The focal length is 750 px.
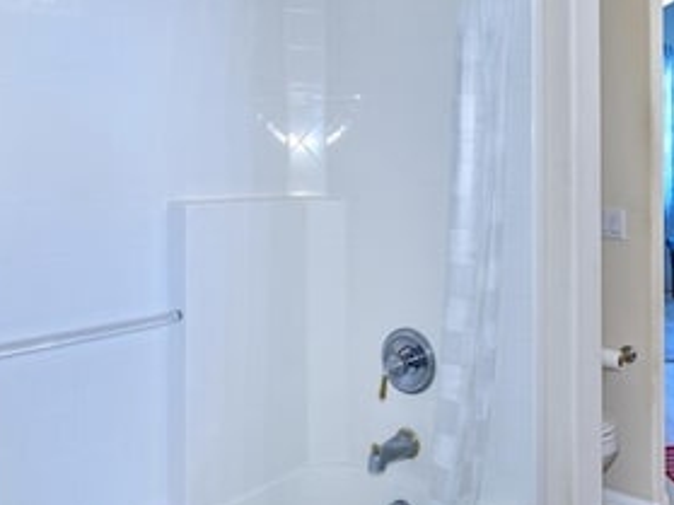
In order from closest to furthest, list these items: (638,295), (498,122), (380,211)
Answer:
(498,122) → (380,211) → (638,295)

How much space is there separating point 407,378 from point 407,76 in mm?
793

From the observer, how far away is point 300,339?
84.8 inches

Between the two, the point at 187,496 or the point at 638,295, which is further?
the point at 638,295

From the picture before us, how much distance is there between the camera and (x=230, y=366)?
1993 mm

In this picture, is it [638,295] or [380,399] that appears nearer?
[380,399]

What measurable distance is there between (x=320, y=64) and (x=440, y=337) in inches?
33.5

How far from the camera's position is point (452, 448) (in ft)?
5.67

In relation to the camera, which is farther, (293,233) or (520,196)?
(293,233)

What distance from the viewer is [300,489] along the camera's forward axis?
2124 millimetres

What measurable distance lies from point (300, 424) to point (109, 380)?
562 millimetres

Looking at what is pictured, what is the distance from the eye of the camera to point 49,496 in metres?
1.71

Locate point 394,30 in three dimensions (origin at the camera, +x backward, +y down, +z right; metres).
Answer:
(-1.96, -0.60, 0.16)

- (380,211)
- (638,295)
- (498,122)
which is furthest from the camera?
(638,295)

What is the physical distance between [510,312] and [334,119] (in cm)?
75

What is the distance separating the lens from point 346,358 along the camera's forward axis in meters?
2.16

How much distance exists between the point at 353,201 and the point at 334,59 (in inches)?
16.0

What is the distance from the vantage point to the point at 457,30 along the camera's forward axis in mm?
1729

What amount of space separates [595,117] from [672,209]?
5.84 metres

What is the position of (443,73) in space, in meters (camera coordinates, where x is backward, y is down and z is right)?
(-1.88, -0.46, 0.28)

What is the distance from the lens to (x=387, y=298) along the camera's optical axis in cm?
206

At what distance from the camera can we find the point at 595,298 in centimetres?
180

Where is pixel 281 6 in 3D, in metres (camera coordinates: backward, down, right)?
(-2.08, -0.69, -0.15)
